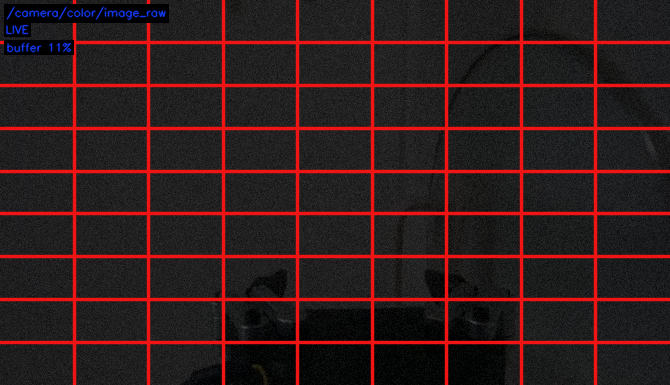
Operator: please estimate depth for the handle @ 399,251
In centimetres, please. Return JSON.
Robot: {"answer_cm": 56}
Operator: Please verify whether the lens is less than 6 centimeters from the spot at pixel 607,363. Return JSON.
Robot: {"answer": false}
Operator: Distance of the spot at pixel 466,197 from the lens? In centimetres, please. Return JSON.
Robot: {"answer_cm": 29}
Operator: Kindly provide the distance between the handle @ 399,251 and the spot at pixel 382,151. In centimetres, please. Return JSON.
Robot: {"answer_cm": 17}
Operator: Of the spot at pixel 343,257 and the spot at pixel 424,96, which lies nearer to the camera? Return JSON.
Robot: {"answer": "spot at pixel 424,96"}
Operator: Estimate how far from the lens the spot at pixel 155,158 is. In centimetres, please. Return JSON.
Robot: {"answer_cm": 56}
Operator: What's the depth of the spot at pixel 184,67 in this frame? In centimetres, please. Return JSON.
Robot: {"answer_cm": 55}
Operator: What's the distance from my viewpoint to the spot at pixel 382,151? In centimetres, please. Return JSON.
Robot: {"answer_cm": 56}
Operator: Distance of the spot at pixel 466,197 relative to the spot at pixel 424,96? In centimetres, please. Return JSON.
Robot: {"answer_cm": 19}
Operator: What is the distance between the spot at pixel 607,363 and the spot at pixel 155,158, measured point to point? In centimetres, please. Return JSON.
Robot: {"answer_cm": 61}
